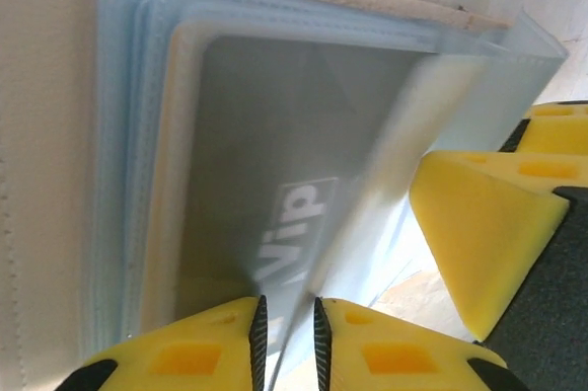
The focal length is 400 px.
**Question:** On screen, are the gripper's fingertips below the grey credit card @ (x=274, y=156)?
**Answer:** yes

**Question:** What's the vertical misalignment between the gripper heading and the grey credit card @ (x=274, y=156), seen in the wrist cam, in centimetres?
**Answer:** up: 3.8 centimetres

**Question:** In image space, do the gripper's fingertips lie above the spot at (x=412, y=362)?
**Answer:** yes

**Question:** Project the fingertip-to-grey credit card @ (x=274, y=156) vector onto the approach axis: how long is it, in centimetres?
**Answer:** 0.8 centimetres

